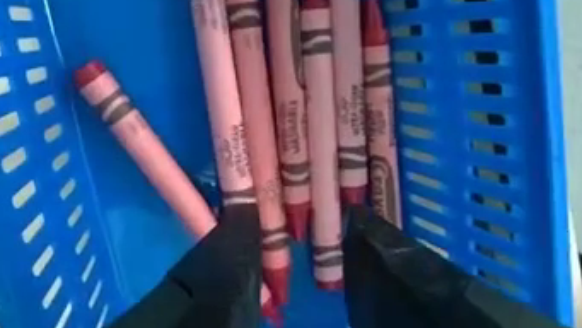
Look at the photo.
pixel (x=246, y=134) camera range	14.8 cm.
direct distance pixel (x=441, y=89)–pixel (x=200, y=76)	6.2 cm.
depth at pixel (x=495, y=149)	13.1 cm.
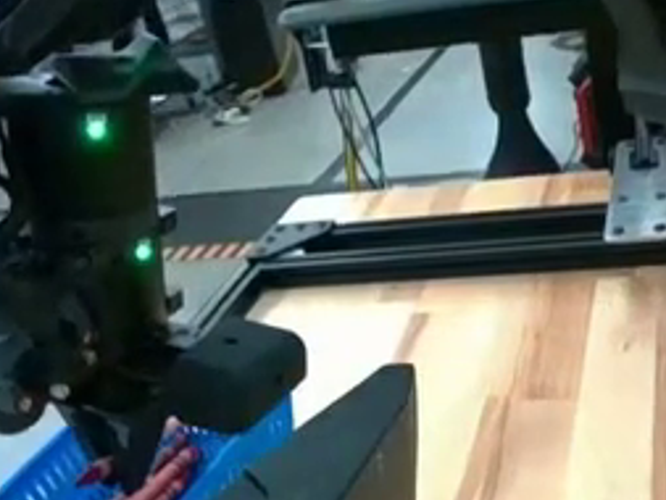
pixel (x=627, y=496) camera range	40.7 cm.
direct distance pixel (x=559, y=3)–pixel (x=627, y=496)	60.7 cm.
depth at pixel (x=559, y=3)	87.0 cm.
